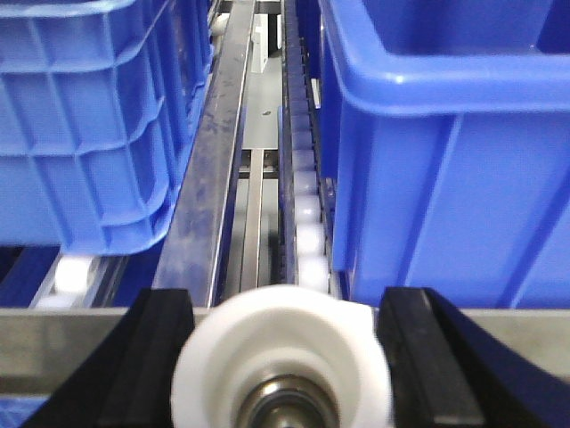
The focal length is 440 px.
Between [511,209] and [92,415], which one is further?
[511,209]

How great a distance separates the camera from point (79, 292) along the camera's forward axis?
1.022ft

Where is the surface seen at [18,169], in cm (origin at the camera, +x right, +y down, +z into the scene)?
(-16.3, -1.8, 27.1)

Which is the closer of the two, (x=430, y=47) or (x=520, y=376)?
(x=520, y=376)

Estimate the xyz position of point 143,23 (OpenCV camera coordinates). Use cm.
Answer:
(-8.4, -10.4, 26.4)

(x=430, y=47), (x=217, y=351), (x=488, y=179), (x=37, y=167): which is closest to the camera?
(x=217, y=351)

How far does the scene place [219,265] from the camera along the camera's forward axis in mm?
305

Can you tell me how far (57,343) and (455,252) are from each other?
24.3cm

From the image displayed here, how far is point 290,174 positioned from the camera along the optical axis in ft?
1.37

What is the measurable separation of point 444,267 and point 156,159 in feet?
0.67

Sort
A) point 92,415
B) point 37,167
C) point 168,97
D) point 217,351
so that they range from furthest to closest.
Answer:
point 168,97
point 37,167
point 217,351
point 92,415

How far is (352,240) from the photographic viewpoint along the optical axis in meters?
0.26

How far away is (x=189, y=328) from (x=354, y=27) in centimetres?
16.3

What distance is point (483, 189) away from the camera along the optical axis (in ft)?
0.71

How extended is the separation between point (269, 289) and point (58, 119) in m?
0.21

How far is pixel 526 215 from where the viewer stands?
228 millimetres

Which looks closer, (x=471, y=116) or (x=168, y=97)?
(x=471, y=116)

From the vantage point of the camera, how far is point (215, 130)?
426 millimetres

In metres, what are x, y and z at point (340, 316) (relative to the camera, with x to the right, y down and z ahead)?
(0.012, 0.026, 0.097)

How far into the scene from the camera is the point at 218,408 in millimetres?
90

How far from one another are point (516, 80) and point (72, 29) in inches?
8.12

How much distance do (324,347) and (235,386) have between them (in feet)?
0.07

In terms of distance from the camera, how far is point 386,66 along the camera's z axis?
0.18 meters
